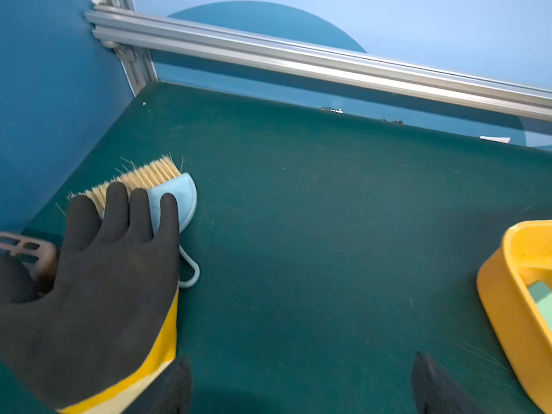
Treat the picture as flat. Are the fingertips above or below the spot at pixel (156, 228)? below
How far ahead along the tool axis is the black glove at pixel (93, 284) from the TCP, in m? 0.094 m
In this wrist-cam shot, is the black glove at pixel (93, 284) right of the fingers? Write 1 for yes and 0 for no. 0
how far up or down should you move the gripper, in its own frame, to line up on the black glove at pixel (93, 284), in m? down by 0.060 m
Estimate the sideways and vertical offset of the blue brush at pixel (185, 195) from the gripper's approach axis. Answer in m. left by 0.125 m and down by 0.045 m
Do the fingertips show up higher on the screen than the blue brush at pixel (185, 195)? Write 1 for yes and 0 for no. 0
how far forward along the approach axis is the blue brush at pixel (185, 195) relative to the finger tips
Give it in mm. 201 mm
